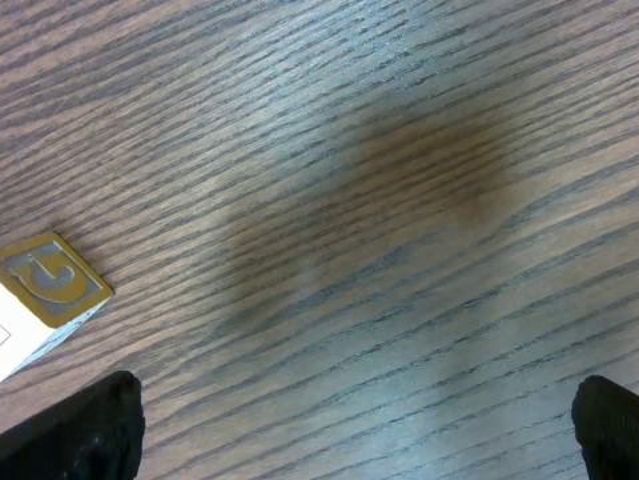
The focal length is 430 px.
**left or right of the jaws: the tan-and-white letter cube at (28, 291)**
left

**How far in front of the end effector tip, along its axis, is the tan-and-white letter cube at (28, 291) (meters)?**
0.043 m

